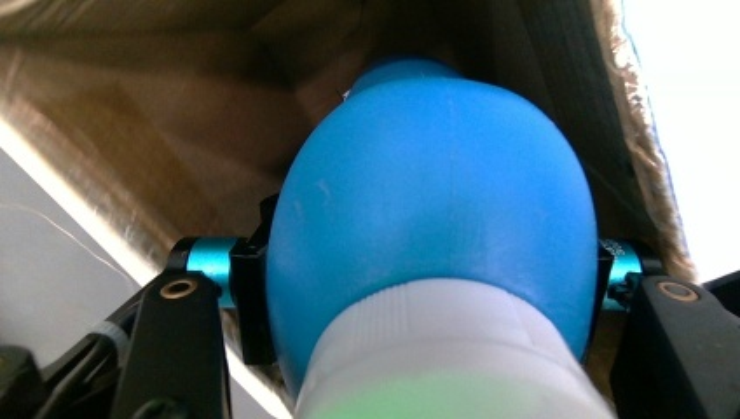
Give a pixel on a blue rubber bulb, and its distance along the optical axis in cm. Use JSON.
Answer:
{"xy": [437, 201], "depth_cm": 6.7}

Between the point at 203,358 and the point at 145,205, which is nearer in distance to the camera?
the point at 203,358

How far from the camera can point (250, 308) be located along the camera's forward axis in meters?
0.083

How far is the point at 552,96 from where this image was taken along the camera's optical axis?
3.77 inches

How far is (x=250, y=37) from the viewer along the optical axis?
207mm

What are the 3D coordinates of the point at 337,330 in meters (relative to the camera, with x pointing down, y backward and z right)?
(0.020, -0.062, -0.005)

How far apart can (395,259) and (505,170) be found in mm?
26

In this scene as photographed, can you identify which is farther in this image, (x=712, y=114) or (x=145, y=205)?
(x=712, y=114)

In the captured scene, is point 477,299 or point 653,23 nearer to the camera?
point 477,299

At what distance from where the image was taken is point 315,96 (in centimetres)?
22.7

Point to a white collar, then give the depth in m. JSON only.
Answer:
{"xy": [437, 348], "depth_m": 0.051}

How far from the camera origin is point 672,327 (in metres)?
0.062

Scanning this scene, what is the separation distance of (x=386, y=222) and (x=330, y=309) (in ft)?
0.062

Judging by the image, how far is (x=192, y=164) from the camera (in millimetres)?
109

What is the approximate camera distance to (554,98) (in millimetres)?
93

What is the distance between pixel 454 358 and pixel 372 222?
1.09 inches

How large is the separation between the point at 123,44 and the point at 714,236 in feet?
1.105

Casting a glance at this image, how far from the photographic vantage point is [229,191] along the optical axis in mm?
111

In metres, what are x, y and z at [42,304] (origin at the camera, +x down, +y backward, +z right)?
(0.076, -0.303, -0.264)
